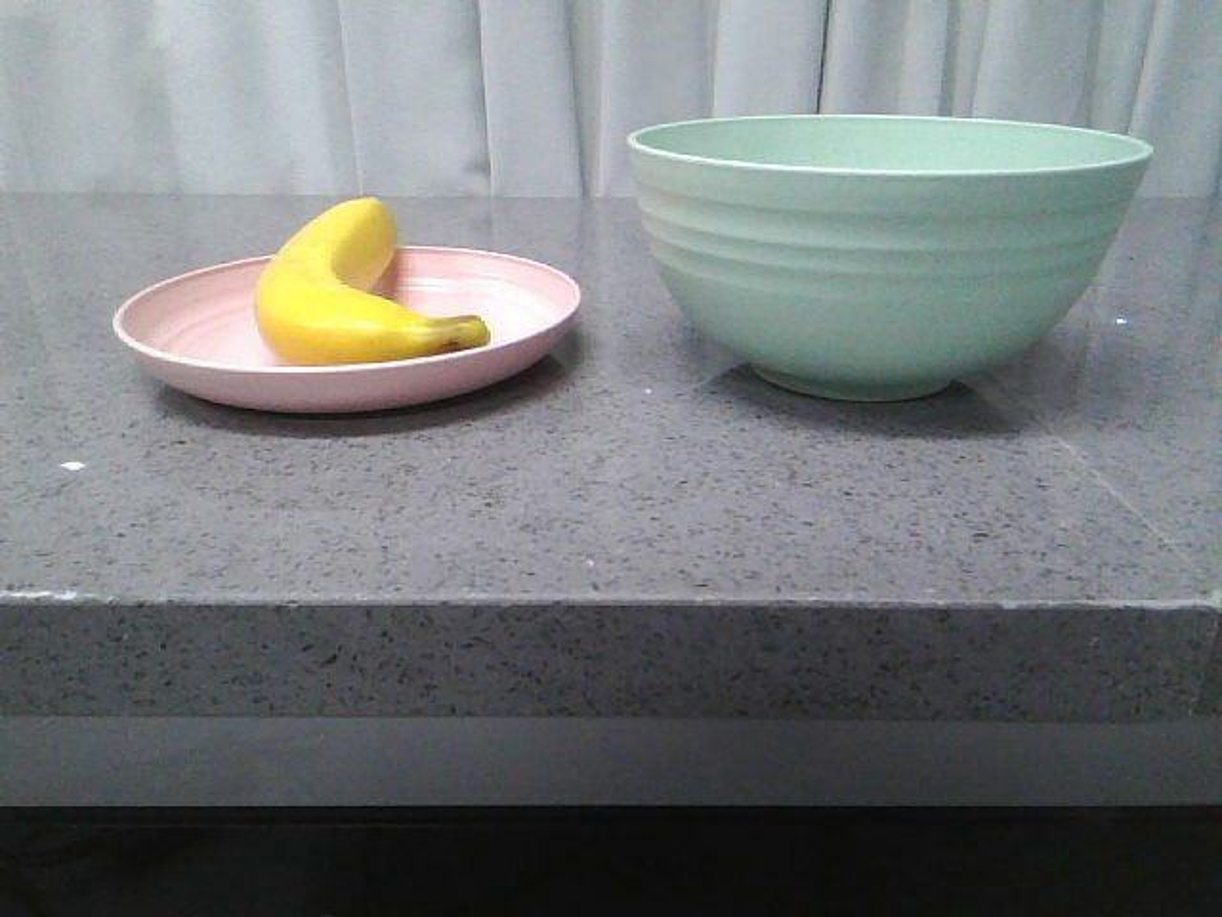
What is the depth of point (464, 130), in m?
0.817
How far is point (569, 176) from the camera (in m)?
0.829
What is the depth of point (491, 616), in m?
0.252
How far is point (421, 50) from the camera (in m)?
0.788
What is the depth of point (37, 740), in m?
0.292
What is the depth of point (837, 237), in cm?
30.4
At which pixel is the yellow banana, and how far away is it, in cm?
(316, 302), 35.8 cm
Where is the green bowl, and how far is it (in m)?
(831, 256), 0.308 m
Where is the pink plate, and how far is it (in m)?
(201, 335), 0.441 m
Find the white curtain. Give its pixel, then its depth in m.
(102, 100), 0.806 m
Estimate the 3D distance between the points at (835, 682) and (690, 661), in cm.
4.1
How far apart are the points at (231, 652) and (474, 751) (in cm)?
8.1
